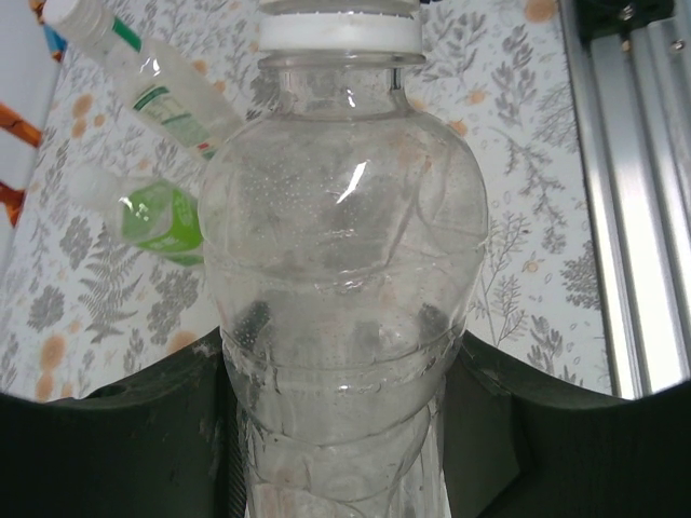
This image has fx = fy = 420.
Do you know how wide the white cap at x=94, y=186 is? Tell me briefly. Probably around 3.4 cm.
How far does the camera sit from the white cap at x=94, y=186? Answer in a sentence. It's 31.4 cm away.
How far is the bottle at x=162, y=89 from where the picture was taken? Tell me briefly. Looks like 38.1 cm.
